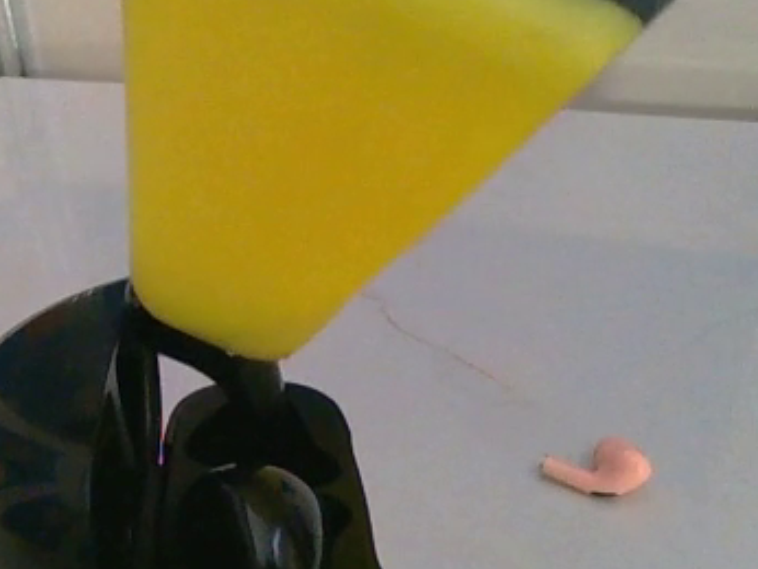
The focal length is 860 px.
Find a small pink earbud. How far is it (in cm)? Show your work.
Pixel: (618, 471)
Opposite edges: (564, 483), (643, 457)
Size in pixels = sqrt((643 - 564)^2 + (483 - 457)^2) = 83 px
Actual size ≈ 2.5 cm
Depth = focal length * actual size / size in pixels = 860 * 2.5 / 83 = 25.9 cm
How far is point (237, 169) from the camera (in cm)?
6.3
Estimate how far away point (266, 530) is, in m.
0.067
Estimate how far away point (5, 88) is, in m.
0.710
